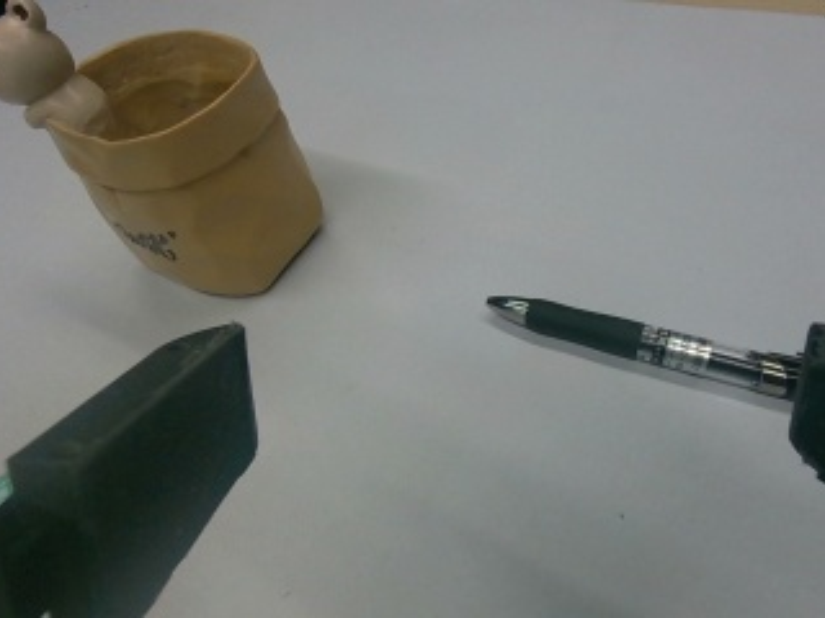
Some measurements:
> Please estimate the real-world length of the tan bear-trimmed cup at (194, 173), taking its longest visible dimension. Answer in a sentence.
From one end to the other, the tan bear-trimmed cup at (194, 173) is roughly 10.3 cm.
> Do you know how wide the tan bear-trimmed cup at (194, 173) is? Answer in a sentence.
A grasp on the tan bear-trimmed cup at (194, 173) requires a jaw opening of about 7.3 cm.
> Please report the distance between the lens and the pen at (764, 372). Answer in a sentence.
From the lens, the pen at (764, 372) is about 16.4 cm away.
> distance from camera to the tan bear-trimmed cup at (194, 173)? Answer in a sentence.
The camera is separated from the tan bear-trimmed cup at (194, 173) by 17.8 cm.
